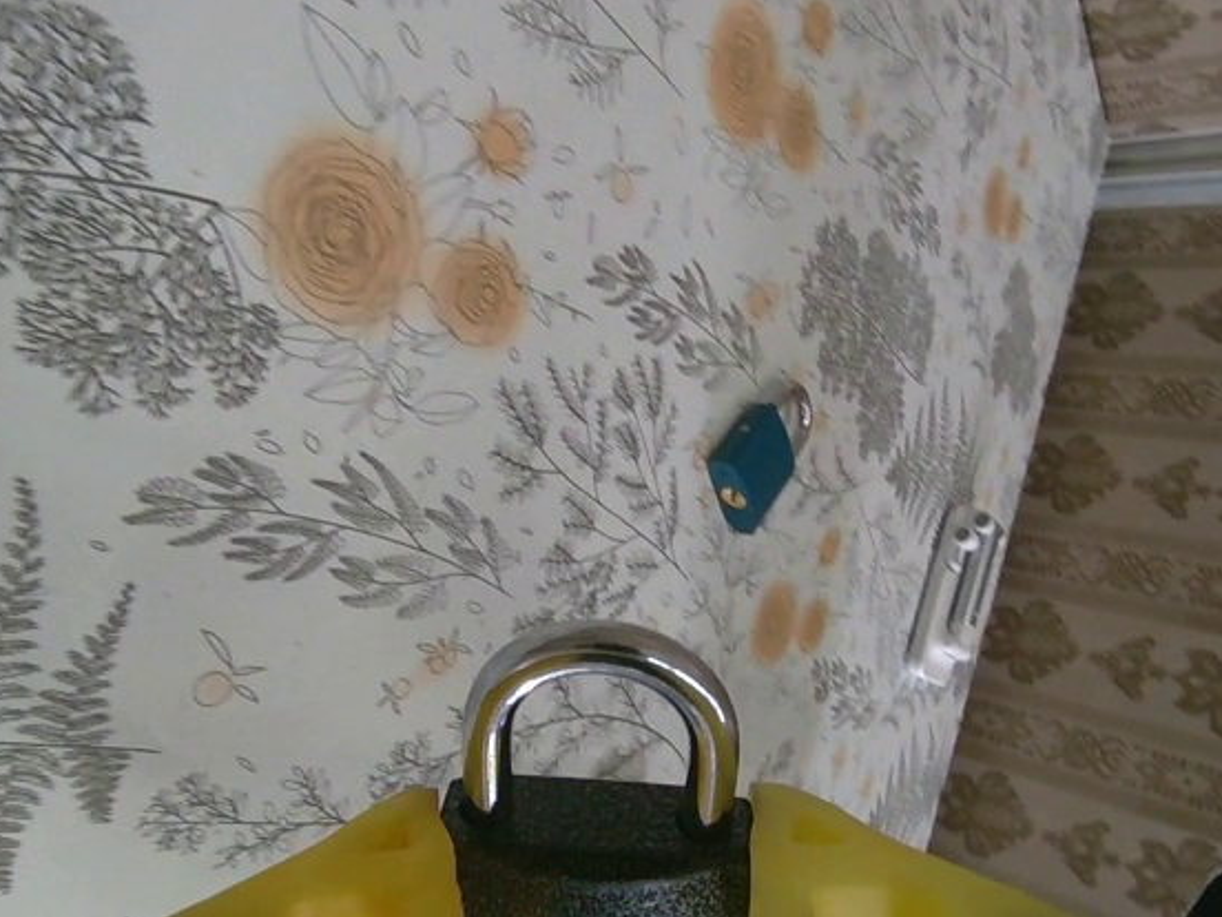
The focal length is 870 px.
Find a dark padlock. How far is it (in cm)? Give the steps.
Position in the image: (603, 891)
Edges: (450, 832), (749, 832)
Apparent size = 749 − 450 = 299 px
Real size ≈ 2.9 cm
Depth = focal length × real size / apparent size = 870 × 2.9 / 299 = 8.4 cm
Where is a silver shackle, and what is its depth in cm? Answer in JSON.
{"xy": [594, 647], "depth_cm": 8.1}
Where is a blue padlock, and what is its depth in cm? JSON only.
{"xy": [756, 455], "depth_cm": 32.2}
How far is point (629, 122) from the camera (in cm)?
25.5
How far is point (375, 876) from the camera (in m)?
0.074
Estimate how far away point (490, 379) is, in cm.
23.2
